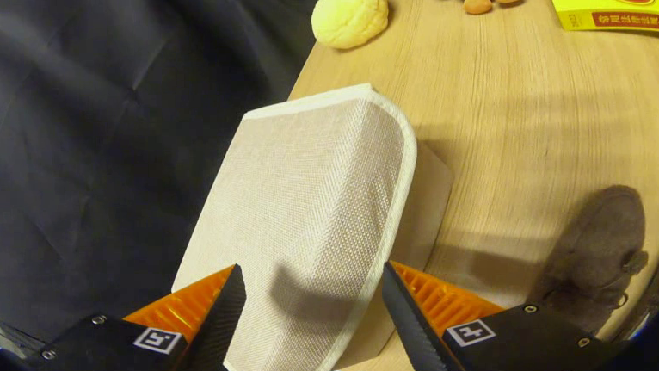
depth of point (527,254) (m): 0.211
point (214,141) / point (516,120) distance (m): 0.856
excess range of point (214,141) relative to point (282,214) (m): 0.683
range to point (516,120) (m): 0.257
